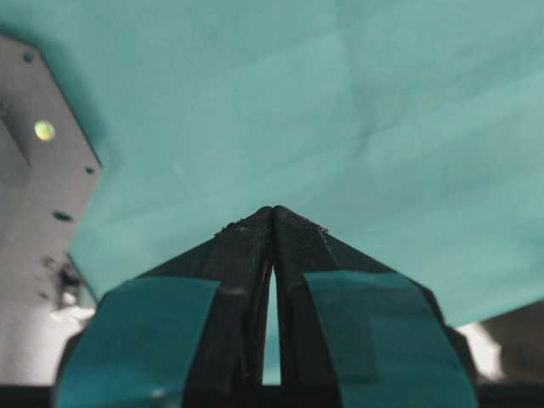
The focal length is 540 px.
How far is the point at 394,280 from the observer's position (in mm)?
103

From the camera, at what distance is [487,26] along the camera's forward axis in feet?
1.23

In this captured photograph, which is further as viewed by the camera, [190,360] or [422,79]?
[422,79]

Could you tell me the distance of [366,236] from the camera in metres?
0.44

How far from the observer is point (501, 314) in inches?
20.56

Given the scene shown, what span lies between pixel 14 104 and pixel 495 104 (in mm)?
339

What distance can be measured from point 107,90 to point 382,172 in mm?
210

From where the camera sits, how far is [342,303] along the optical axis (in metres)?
0.09

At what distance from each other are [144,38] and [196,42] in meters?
0.03

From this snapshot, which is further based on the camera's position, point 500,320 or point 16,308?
point 500,320

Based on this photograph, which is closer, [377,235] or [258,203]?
[258,203]

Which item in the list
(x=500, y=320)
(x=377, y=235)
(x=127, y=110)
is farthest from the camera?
(x=500, y=320)

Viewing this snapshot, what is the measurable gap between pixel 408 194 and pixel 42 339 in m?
0.31

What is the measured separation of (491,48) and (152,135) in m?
0.25

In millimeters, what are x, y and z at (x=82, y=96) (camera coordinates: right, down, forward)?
(-115, -66, 343)

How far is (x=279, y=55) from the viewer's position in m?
0.36

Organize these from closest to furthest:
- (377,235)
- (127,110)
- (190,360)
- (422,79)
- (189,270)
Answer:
(190,360), (189,270), (127,110), (422,79), (377,235)

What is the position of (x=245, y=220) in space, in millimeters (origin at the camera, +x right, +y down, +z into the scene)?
(-5, 6, 147)

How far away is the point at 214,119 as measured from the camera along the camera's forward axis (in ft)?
1.21

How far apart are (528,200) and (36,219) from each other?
0.39 metres

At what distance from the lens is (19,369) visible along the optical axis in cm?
43.1

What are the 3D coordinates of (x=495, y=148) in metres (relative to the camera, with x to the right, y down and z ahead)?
(0.184, -0.041, 0.426)

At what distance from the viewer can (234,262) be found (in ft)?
0.38
